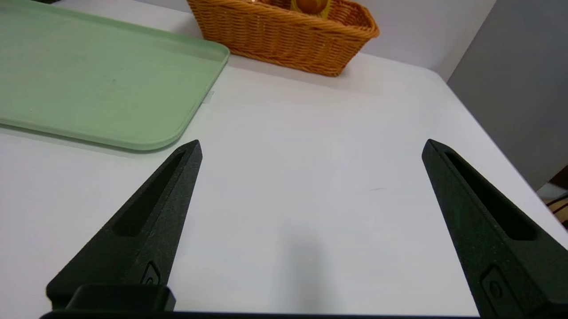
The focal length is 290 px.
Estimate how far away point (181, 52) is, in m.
0.42
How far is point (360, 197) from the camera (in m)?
0.27
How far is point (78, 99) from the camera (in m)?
0.29
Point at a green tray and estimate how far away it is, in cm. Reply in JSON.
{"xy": [107, 80], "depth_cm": 32.4}
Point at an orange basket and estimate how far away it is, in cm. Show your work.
Location: (273, 34)
Endpoints: (204, 38), (371, 38)
Size in the image = 371 − 204 = 167 px
Actual size ≈ 25.2 cm
Depth = focal length × actual size ÷ size in the image = 290 × 25.2 ÷ 167 = 43.8 cm
